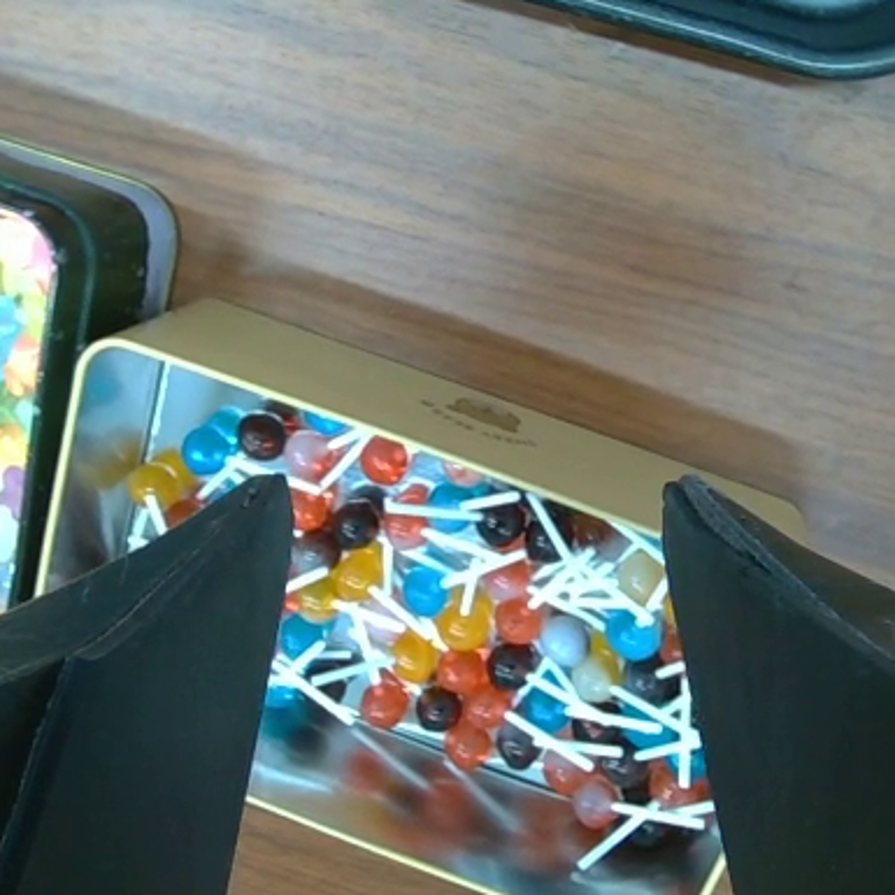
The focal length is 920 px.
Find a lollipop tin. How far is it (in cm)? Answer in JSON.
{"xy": [480, 719], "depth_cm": 26.7}
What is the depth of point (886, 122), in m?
0.22
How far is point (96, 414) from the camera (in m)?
0.23
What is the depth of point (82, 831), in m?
0.07
